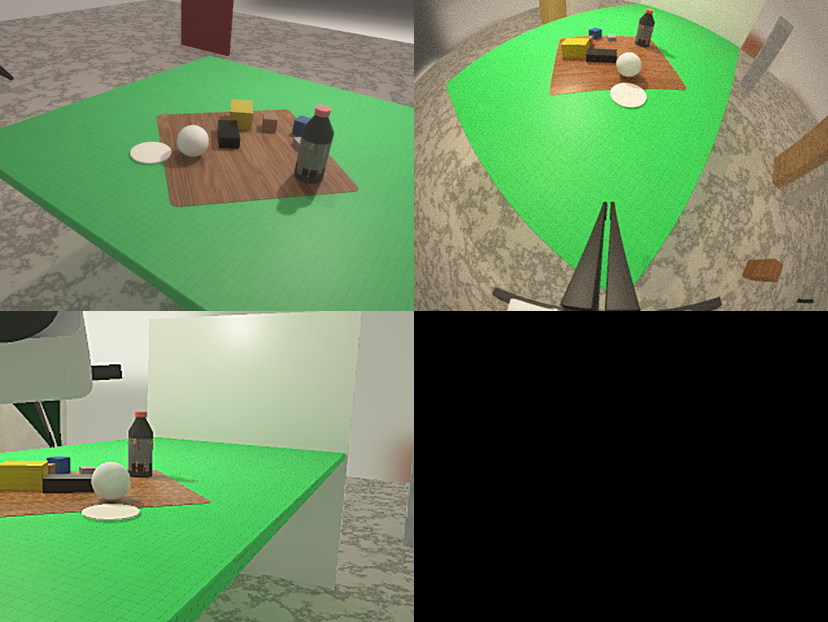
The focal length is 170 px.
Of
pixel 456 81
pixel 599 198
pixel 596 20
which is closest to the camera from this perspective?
pixel 599 198

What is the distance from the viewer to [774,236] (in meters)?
0.857

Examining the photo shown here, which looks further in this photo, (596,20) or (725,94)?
(596,20)

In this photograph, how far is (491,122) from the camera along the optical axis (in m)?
0.336

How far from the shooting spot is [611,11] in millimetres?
848

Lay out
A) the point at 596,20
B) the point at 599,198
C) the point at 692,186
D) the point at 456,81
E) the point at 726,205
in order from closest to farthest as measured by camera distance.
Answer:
the point at 599,198, the point at 692,186, the point at 456,81, the point at 596,20, the point at 726,205

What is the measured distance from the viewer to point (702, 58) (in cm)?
62.2

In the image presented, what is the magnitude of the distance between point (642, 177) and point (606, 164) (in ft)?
0.242

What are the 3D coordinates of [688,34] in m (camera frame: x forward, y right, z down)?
(0.787, 0.418, -0.749)

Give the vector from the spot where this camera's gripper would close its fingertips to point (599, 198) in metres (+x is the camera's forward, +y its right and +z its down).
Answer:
(0.151, -0.028, 0.034)

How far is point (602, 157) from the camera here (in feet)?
1.076

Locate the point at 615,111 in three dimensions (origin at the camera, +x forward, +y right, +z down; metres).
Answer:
(0.389, -0.013, -0.105)

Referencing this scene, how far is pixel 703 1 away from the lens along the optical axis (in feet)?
2.706

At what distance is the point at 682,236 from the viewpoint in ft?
2.774

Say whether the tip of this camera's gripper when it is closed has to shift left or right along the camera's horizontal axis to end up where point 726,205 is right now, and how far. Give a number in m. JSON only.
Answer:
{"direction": "right", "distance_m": 0.737}

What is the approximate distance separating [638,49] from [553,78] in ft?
1.150

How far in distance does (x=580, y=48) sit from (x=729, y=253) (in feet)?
4.410

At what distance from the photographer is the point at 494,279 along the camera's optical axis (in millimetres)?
574

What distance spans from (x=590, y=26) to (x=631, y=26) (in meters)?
0.221

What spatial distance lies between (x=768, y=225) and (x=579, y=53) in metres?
1.681

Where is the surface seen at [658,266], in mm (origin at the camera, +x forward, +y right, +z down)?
(753, 204, 604)

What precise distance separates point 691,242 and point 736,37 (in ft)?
5.175

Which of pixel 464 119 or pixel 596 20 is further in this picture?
pixel 596 20

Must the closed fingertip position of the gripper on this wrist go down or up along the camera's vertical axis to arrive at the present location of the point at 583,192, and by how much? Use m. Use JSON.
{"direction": "down", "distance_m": 0.025}

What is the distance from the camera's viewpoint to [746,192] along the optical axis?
1.018 meters

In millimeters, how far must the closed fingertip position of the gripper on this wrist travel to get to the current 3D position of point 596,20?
992

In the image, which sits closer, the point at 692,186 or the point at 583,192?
the point at 583,192
